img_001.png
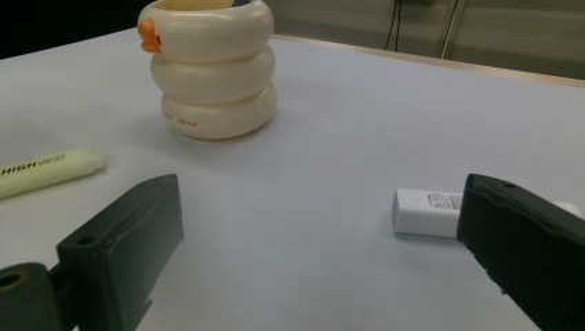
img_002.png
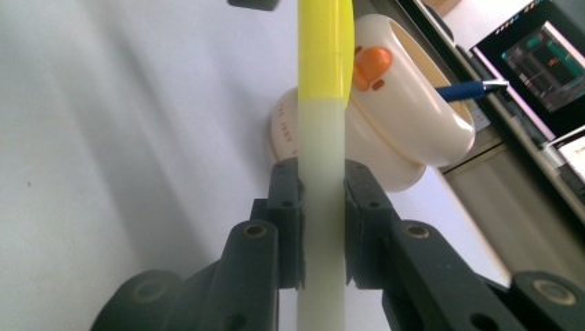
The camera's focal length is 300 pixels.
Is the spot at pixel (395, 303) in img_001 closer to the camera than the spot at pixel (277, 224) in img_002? No.
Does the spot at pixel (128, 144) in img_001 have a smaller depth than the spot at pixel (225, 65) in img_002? No.
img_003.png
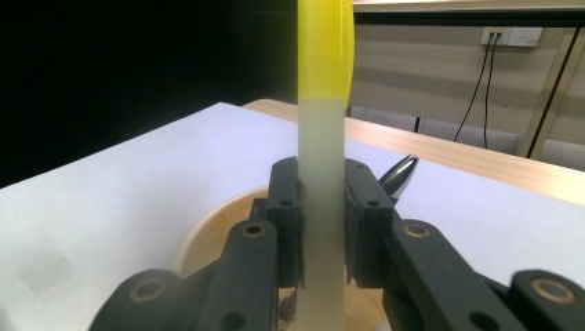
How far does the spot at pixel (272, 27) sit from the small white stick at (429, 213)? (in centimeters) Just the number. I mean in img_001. 17.4
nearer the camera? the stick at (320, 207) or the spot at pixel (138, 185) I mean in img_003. stick at (320, 207)
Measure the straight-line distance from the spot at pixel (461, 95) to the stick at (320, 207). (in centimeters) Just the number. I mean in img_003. 136.5
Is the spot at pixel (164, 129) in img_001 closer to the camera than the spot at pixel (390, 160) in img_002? No.
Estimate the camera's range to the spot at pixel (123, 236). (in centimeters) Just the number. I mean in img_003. 26.4
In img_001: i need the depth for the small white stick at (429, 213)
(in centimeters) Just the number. 15.8
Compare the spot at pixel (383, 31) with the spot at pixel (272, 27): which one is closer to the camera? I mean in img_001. spot at pixel (272, 27)
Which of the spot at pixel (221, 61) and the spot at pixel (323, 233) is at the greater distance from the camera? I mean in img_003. spot at pixel (221, 61)
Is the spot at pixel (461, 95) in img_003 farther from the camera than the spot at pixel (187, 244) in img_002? Yes.
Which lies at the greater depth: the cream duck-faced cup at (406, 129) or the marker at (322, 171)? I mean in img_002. cream duck-faced cup
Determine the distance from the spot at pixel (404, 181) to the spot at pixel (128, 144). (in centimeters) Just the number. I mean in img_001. 22.1
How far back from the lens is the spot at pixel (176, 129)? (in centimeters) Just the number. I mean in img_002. 15.7
